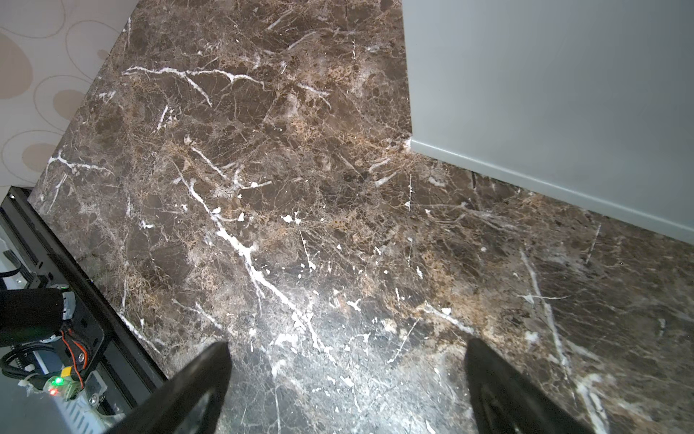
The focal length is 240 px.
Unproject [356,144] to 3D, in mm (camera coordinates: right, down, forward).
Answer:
(10, -70, 262)

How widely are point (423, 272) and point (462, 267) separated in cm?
3.3

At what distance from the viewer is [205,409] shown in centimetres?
8.1

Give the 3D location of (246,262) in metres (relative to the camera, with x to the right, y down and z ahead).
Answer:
(-0.114, 0.051, 0.275)

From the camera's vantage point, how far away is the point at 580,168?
15.4cm

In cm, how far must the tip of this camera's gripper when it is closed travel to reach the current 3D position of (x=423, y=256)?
14.5

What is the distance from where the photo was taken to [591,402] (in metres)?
0.169

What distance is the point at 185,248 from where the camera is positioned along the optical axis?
12.00 inches

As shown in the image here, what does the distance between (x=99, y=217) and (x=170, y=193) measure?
5.56 inches

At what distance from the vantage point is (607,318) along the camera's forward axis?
0.175 metres

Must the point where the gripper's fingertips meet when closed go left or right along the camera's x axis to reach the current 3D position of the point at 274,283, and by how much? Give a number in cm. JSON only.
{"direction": "left", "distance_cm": 7.7}

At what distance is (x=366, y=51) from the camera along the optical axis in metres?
0.280

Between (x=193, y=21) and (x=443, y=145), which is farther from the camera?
(x=193, y=21)

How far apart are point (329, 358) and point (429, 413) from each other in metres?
0.092

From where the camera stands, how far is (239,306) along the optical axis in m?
0.267

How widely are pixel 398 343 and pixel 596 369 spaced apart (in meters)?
0.138

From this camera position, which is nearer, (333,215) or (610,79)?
(610,79)

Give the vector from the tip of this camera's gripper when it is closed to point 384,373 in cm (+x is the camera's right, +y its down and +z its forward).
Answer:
(3.4, 7.9, 11.7)

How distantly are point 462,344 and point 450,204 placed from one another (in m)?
0.110

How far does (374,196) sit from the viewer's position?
0.803 feet

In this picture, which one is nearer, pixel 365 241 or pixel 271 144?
pixel 365 241

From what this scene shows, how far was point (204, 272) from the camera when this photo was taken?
11.40 inches

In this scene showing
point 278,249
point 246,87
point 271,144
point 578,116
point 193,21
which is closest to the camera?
point 578,116

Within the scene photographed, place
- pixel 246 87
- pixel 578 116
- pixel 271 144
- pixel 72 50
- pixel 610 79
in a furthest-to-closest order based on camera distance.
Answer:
1. pixel 72 50
2. pixel 246 87
3. pixel 271 144
4. pixel 578 116
5. pixel 610 79

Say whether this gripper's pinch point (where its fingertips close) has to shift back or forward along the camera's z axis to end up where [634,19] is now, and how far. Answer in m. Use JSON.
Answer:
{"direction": "back", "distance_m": 0.017}

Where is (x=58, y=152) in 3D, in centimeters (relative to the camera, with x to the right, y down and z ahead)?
(-52.1, -10.4, 43.8)
